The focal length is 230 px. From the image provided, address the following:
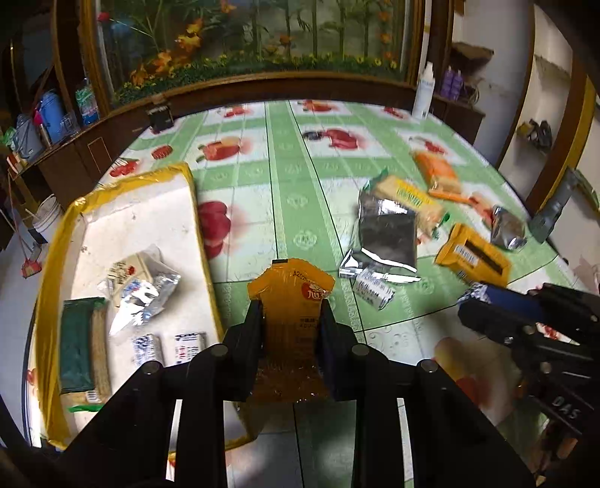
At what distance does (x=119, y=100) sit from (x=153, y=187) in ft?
3.970

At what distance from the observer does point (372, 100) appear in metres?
1.066

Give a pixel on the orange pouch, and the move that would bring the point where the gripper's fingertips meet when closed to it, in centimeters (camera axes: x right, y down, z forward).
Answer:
[291, 300], offset (0.2, -0.7, -1.5)

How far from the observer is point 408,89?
39.27 inches

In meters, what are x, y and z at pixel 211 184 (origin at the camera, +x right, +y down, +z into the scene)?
(-0.100, -0.080, 0.281)

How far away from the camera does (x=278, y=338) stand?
0.358 ft

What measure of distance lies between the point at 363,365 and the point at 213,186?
26.8 centimetres

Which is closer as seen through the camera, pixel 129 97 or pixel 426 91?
pixel 426 91

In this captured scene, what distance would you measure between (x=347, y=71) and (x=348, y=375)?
137.0 cm

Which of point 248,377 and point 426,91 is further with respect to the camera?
point 426,91

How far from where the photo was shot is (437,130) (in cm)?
44.6

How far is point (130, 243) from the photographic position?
8.60 inches

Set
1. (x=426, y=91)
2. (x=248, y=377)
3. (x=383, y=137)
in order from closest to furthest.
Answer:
(x=248, y=377)
(x=383, y=137)
(x=426, y=91)

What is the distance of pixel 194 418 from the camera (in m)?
0.046

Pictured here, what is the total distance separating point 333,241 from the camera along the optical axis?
21.9 cm

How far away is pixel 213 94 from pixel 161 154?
2.803 feet

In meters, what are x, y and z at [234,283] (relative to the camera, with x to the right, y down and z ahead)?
(-0.046, 0.031, 0.192)

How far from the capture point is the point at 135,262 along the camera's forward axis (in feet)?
0.509
